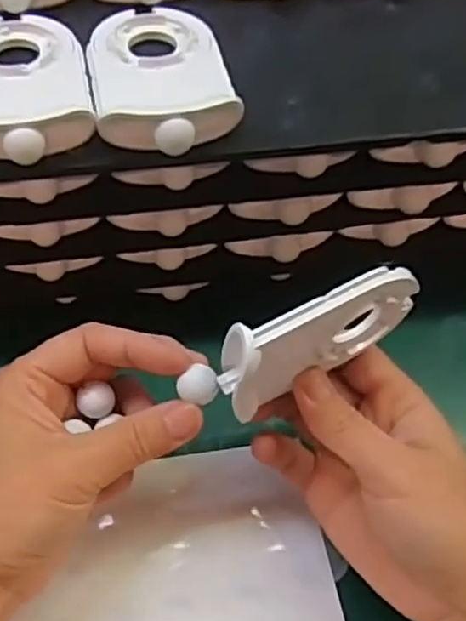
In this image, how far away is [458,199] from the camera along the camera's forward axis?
365 mm

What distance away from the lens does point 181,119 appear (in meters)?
0.281

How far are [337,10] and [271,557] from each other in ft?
0.857

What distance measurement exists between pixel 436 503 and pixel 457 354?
5.59 inches

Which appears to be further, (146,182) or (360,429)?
(146,182)

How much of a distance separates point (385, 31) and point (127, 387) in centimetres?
20.5

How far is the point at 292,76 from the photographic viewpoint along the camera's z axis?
32.6cm

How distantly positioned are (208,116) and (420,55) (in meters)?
0.112

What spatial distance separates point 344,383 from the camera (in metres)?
0.304

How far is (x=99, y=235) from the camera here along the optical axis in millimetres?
338

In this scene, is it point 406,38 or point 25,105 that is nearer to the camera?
point 25,105

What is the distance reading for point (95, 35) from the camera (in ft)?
1.052

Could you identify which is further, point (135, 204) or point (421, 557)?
point (135, 204)

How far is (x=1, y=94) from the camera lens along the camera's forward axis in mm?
291

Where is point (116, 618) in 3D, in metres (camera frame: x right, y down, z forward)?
(-0.052, 0.137, 0.281)

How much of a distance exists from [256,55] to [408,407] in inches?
6.77

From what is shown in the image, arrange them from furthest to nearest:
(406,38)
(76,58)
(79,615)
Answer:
1. (406,38)
2. (76,58)
3. (79,615)

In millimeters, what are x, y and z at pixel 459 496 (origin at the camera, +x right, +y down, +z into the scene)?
(88, 73, 263)

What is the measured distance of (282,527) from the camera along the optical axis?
0.318 metres

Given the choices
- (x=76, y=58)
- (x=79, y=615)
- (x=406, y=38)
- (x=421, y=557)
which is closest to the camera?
(x=421, y=557)

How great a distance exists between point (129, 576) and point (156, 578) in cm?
1.2

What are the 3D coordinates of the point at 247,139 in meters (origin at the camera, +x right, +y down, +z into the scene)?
(0.005, -0.070, 0.305)

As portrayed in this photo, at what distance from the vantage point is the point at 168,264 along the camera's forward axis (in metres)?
0.351
